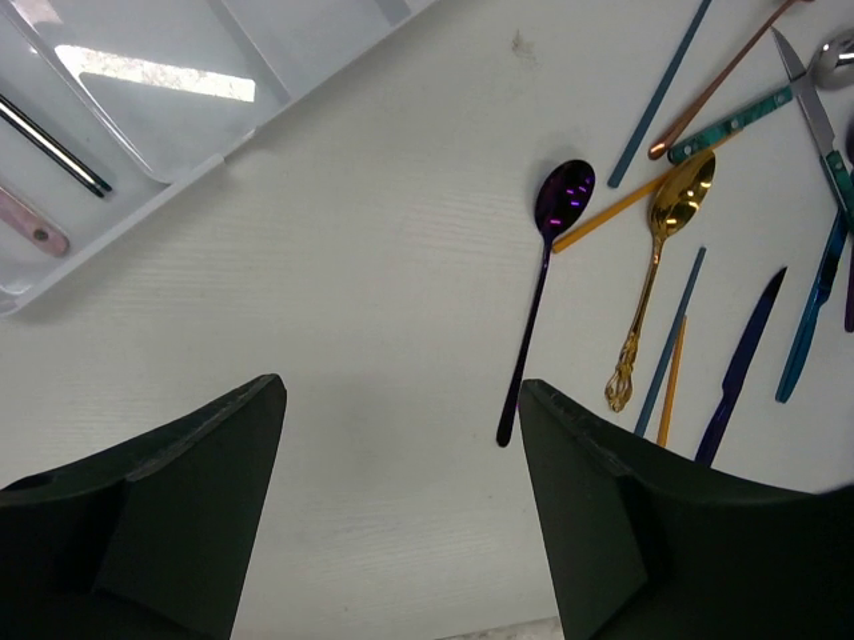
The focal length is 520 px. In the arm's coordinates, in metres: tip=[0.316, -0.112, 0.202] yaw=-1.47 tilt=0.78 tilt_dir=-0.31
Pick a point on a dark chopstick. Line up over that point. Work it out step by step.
Dark chopstick: at (54, 144)
Where the gripper would land: (304, 304)
Error right in the picture: about -0.120 m
Error up in the picture: about 0.087 m
Picture right, in the arm's axes = (cos(yaw), sin(yaw)) = (cos(-1.47), sin(-1.47)) = (0.101, -0.995)
Picture up, in the arm's axes = (-sin(yaw), cos(yaw)) = (0.995, 0.101)
Move = error right * picture right + error up * picture up = -0.120 * (0.101, -0.995) + 0.087 * (0.995, 0.101) = (0.074, 0.128) m
Target = tip + move = (0.316, -0.112) + (0.074, 0.128) = (0.390, 0.016) m
Distance to move = sqrt(0.074^2 + 0.128^2) = 0.148 m
Lined up before the move (within 0.02 m)? 0.148 >= 0.02, so no
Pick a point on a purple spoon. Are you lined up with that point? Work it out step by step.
Purple spoon: at (541, 287)
Where the gripper would land: (304, 304)
Error right in the picture: about 0.164 m
Error up in the picture: about 0.005 m
Picture right, in the arm's axes = (cos(yaw), sin(yaw)) = (cos(-1.47), sin(-1.47)) = (0.101, -0.995)
Picture up, in the arm's axes = (-sin(yaw), cos(yaw)) = (0.995, 0.101)
Move = error right * picture right + error up * picture up = 0.164 * (0.101, -0.995) + 0.005 * (0.995, 0.101) = (0.022, -0.163) m
Target = tip + move = (0.316, -0.112) + (0.022, -0.163) = (0.338, -0.275) m
Distance to move = sqrt(0.022^2 + (-0.163)^2) = 0.164 m
Lined up (within 0.02 m)? 0.164 >= 0.02, so no
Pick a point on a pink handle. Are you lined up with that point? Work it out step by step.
Pink handle: at (34, 235)
Where the gripper would land: (304, 304)
Error right in the picture: about -0.134 m
Error up in the picture: about 0.043 m
Picture right, in the arm's axes = (cos(yaw), sin(yaw)) = (cos(-1.47), sin(-1.47)) = (0.101, -0.995)
Picture up, in the arm's axes = (-sin(yaw), cos(yaw)) = (0.995, 0.101)
Move = error right * picture right + error up * picture up = -0.134 * (0.101, -0.995) + 0.043 * (0.995, 0.101) = (0.029, 0.138) m
Target = tip + move = (0.316, -0.112) + (0.029, 0.138) = (0.345, 0.026) m
Distance to move = sqrt(0.029^2 + 0.138^2) = 0.141 m
Lined up (within 0.02 m)? 0.141 >= 0.02, so no
